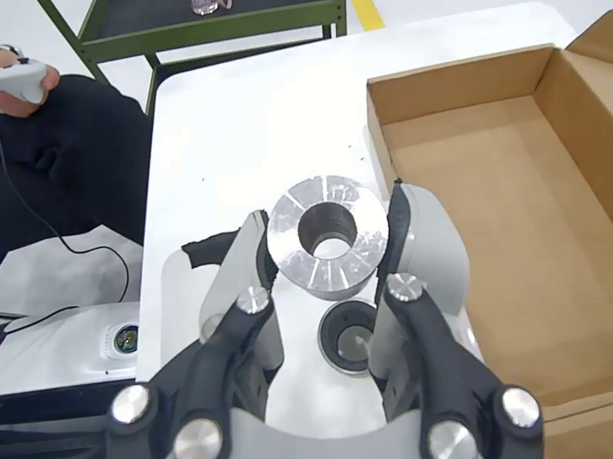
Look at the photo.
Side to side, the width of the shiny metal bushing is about 3.9 centimeters.
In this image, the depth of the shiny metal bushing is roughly 11.3 centimeters.
